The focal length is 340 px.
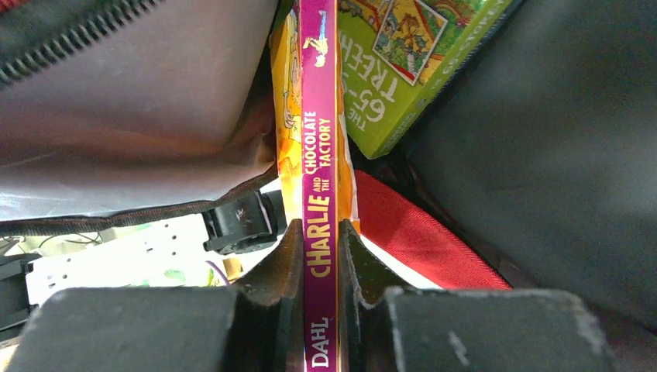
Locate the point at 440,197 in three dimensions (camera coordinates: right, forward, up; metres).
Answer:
(0.085, 0.250, -0.007)

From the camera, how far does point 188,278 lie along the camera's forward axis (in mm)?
402

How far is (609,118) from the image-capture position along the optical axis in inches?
6.24

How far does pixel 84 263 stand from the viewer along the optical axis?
377 millimetres

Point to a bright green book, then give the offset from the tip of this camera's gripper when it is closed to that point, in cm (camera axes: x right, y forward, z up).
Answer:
(404,70), offset (4.7, 4.6, 8.5)

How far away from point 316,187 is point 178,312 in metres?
0.083

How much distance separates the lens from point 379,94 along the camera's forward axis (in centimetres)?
21.3

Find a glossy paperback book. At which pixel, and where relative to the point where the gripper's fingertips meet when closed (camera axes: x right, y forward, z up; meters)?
[319,132], offset (-0.001, -0.036, 0.035)

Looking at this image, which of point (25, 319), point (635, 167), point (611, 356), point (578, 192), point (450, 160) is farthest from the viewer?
point (25, 319)

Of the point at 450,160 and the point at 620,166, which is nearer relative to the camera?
the point at 620,166

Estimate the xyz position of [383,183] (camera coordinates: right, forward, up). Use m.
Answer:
(0.043, 0.254, 0.003)

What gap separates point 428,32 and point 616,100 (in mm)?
94

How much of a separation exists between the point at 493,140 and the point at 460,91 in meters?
0.040

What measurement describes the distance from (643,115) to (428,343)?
0.182m

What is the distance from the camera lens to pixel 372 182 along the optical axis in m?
0.251

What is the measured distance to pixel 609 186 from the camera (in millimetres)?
164

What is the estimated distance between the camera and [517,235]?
0.208m

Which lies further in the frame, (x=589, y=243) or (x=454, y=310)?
(x=589, y=243)

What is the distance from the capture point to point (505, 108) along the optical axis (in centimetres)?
20.0
